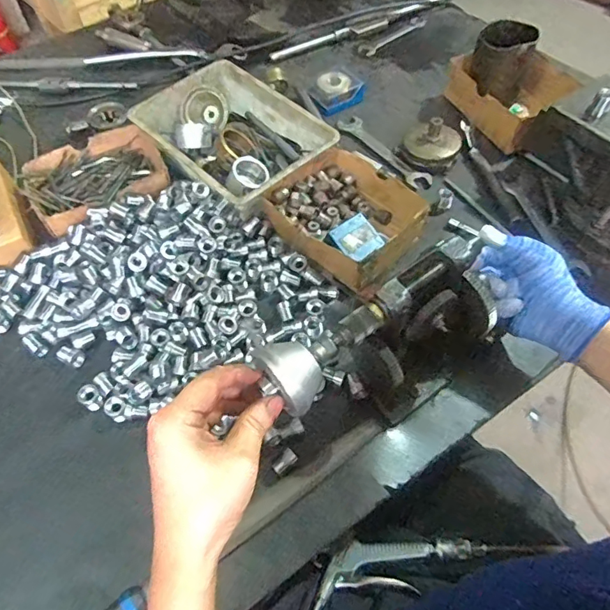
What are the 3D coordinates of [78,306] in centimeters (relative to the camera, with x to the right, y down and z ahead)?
(-25.6, 0.2, 52.8)

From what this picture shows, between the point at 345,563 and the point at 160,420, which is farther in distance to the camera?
the point at 345,563

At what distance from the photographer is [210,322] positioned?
1.735ft

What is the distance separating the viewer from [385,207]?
620 millimetres

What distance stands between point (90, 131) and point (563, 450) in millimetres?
1090

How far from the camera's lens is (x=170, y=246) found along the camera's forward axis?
560mm

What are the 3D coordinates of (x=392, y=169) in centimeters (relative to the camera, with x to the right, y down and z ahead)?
(11.8, -18.7, 68.3)

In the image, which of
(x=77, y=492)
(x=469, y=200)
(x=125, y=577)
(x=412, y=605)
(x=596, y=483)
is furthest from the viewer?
(x=596, y=483)

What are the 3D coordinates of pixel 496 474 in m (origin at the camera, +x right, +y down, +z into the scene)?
(0.219, 0.197, 0.576)

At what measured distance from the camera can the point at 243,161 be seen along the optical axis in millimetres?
604

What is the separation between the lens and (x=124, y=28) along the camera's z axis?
2.850ft

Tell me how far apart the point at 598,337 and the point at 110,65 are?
83.1cm

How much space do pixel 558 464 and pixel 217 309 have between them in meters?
0.87

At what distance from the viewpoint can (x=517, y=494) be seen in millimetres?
565

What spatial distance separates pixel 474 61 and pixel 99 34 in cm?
64.5

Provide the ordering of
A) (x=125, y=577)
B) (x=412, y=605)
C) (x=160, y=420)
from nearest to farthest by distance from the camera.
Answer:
(x=160, y=420)
(x=125, y=577)
(x=412, y=605)

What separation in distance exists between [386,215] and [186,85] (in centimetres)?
34.4

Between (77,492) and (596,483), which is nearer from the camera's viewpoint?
(77,492)

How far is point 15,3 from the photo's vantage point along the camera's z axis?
198.5 centimetres

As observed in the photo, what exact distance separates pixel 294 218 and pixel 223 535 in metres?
0.41

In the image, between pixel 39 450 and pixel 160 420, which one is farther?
pixel 39 450

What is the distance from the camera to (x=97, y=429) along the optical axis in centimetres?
47.4

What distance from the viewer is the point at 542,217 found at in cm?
62.8
